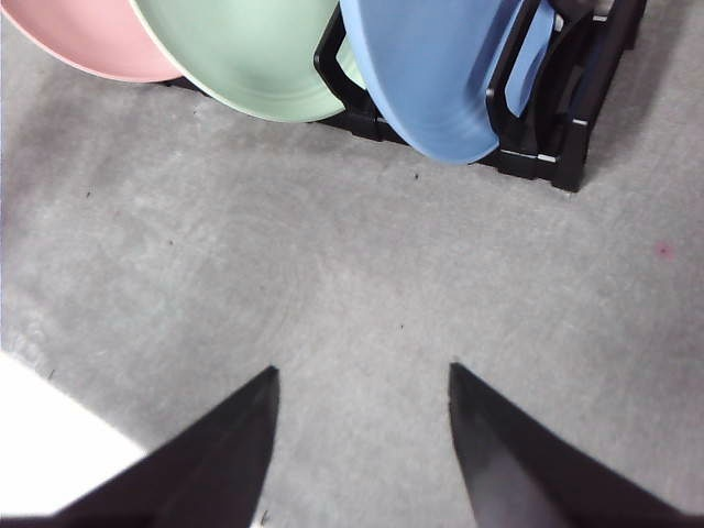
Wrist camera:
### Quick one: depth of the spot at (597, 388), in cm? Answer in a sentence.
The spot at (597, 388) is at a depth of 27.8 cm.

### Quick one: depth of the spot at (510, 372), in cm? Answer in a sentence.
The spot at (510, 372) has a depth from the camera of 29.4 cm.

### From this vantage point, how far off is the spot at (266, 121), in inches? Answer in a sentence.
The distance between the lens and the spot at (266, 121) is 16.0 in.

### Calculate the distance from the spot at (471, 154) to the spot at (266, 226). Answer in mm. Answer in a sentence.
Measured point to point, the spot at (471, 154) and the spot at (266, 226) are 165 mm apart.

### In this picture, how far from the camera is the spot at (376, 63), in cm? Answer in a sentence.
In this image, the depth of the spot at (376, 63) is roughly 21.7 cm.

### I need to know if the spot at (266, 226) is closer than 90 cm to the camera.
Yes.

